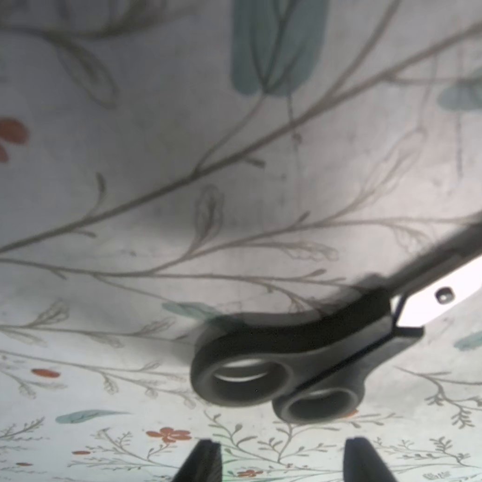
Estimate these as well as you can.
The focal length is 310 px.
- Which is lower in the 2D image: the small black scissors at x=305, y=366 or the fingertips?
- The fingertips
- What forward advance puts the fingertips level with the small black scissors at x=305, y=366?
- About 0.3 inches
